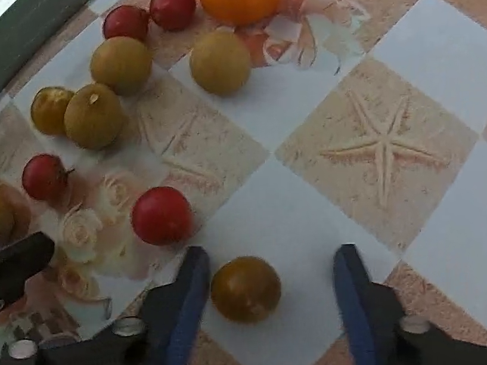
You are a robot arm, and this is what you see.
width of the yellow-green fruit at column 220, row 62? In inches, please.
roughly 1.0 inches
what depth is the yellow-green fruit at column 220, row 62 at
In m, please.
Looks like 0.137 metres.
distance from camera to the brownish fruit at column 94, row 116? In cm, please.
It's about 13.0 centimetres away.
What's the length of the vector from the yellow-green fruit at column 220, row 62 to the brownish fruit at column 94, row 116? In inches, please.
Straight line: 2.1 inches.
